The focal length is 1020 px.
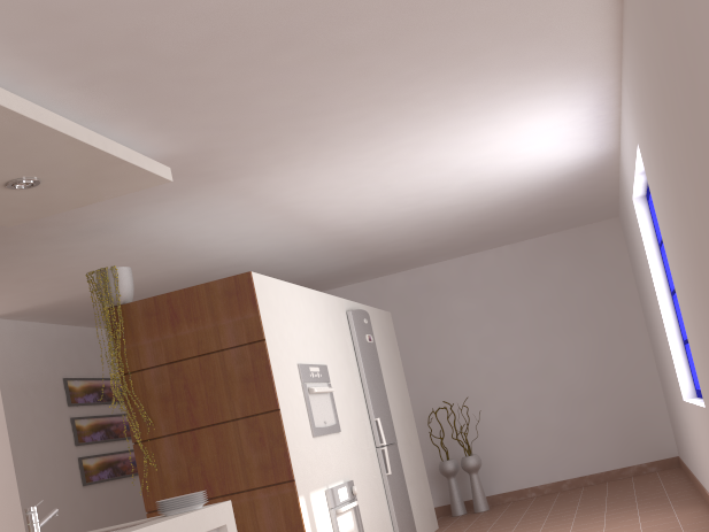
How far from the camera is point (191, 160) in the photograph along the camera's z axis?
524 centimetres

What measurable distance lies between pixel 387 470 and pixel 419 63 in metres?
3.87

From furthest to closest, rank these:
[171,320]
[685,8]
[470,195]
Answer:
[470,195], [171,320], [685,8]

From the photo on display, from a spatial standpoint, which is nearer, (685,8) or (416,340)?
(685,8)

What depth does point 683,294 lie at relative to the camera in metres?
4.83

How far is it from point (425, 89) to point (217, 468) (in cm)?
242

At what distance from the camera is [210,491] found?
18.8 ft

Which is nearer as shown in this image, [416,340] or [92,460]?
[92,460]

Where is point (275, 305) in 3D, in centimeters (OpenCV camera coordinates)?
(-47, 23, 610)

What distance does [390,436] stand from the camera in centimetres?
781

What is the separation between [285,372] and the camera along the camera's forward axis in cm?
597

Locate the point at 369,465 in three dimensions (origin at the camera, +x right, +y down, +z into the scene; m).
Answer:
(0.11, 1.43, 7.26)

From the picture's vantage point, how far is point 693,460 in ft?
23.9

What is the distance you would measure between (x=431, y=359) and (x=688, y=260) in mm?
6204

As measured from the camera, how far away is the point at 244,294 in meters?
5.82

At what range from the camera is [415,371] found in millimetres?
10293

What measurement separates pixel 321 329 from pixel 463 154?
1.58 m

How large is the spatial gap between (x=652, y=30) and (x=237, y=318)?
305cm

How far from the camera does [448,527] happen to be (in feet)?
29.1

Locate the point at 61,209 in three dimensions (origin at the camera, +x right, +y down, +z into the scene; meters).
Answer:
(-1.44, -0.27, 5.12)

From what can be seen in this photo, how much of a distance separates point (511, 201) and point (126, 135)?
13.3 feet

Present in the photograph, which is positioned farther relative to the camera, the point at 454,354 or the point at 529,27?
the point at 454,354

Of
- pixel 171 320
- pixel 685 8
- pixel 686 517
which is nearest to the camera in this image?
pixel 685 8
